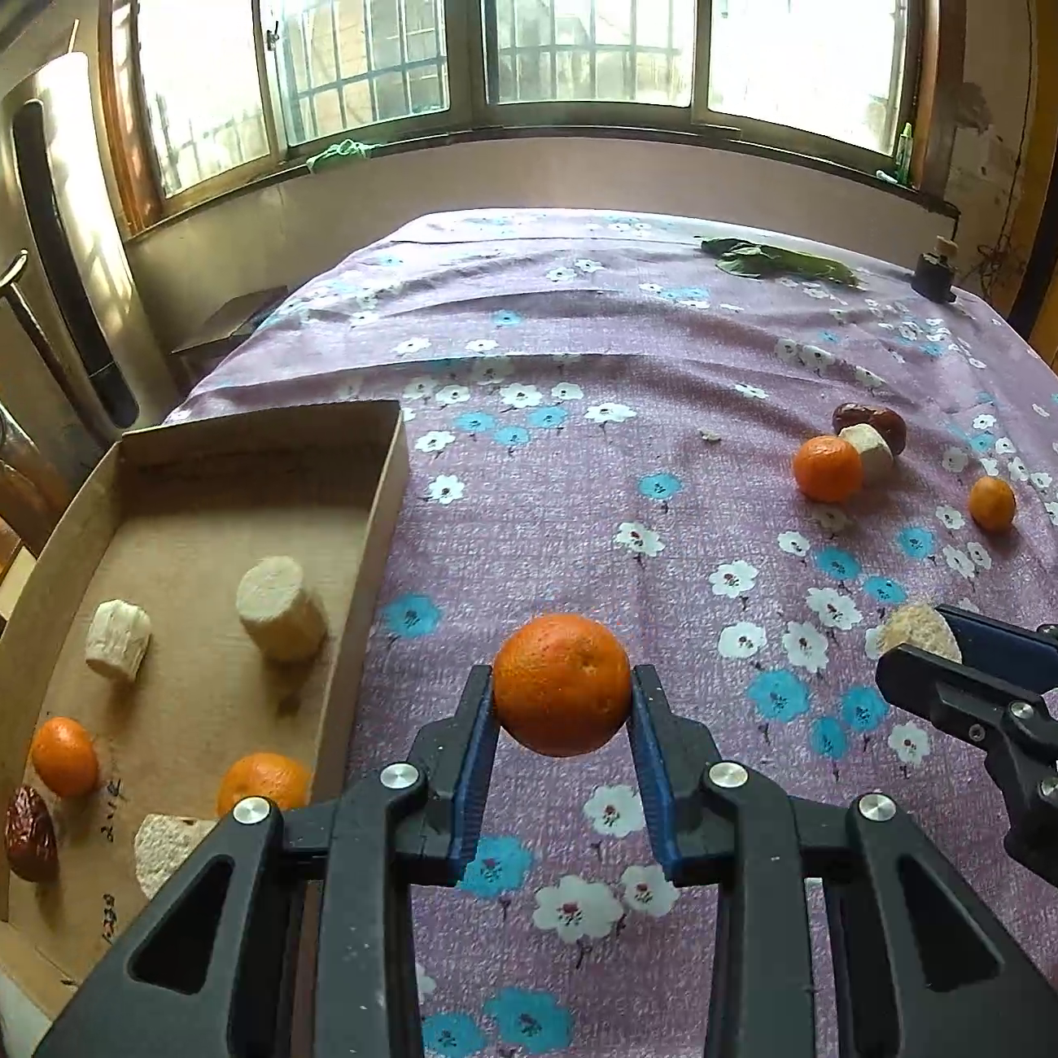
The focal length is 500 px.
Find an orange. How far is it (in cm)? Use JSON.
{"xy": [562, 681], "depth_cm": 10.4}
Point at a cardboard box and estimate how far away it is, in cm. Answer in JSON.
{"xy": [187, 504], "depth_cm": 22.7}
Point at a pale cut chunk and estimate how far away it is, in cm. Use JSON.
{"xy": [281, 615], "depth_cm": 15.5}
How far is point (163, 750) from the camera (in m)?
0.140
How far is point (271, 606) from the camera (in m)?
0.155
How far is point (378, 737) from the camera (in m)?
0.163
